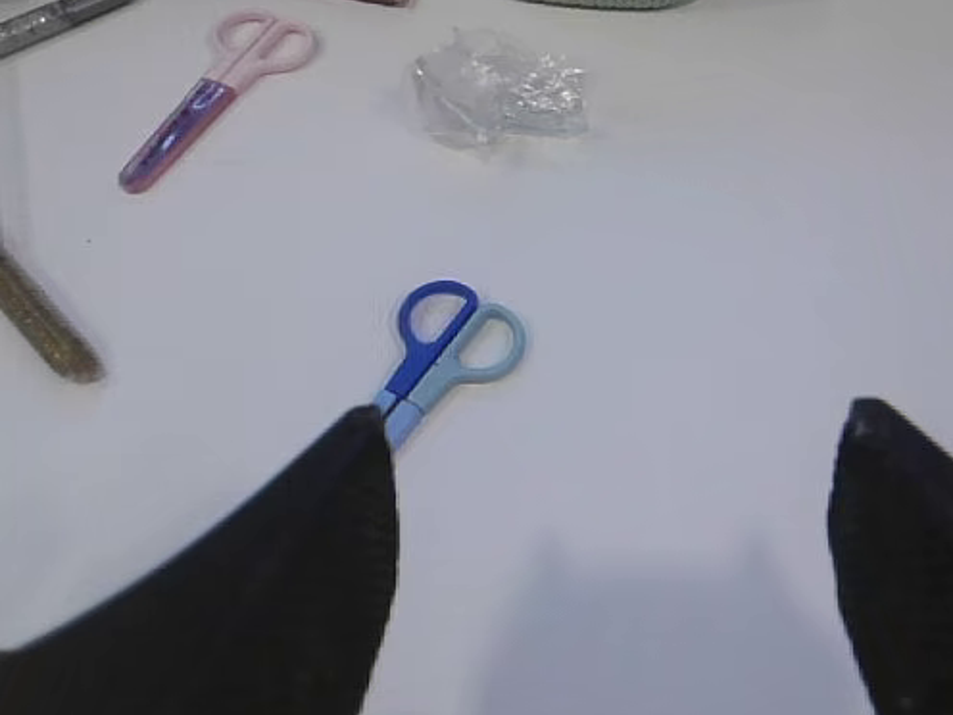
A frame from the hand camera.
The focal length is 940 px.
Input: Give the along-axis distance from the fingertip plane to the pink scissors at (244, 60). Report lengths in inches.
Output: 14.4 in in the pointing direction.
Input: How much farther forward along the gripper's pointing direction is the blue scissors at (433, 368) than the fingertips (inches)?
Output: Around 8.4 in forward.
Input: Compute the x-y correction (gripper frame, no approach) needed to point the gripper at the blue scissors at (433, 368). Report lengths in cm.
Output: To center the blue scissors at (433, 368) on the tool axis, the gripper moves 6.5 cm to the left and 12.7 cm down.
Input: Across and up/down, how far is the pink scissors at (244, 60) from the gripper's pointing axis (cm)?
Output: The gripper should go 17.3 cm to the left and 4.4 cm down.
